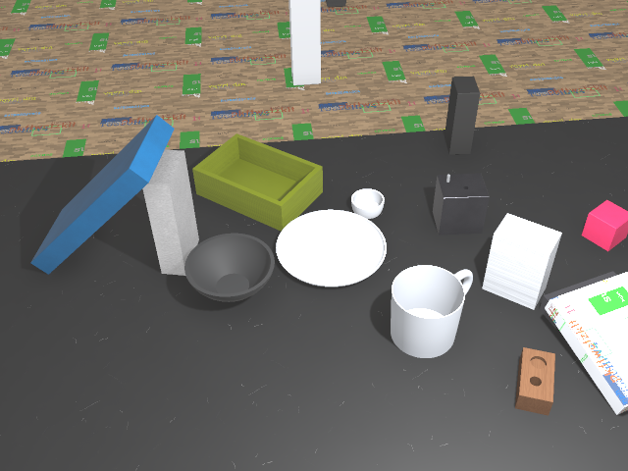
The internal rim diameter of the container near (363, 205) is 42 mm.
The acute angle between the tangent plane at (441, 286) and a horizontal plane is 88 deg.
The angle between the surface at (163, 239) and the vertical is 0 deg.
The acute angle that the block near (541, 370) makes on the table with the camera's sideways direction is 74 deg.
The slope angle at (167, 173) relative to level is 1 deg.
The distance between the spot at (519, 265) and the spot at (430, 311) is 121 mm.
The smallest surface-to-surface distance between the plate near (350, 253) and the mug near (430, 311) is 64 mm.
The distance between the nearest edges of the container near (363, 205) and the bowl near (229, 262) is 158 mm.
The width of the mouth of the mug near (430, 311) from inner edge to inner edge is 80 mm.
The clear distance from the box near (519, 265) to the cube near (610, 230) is 118 mm.
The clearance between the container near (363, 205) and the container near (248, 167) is 52 mm.
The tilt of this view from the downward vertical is 47 deg.
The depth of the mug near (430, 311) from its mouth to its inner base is 72 mm.
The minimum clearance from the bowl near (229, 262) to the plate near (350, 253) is 26 mm.
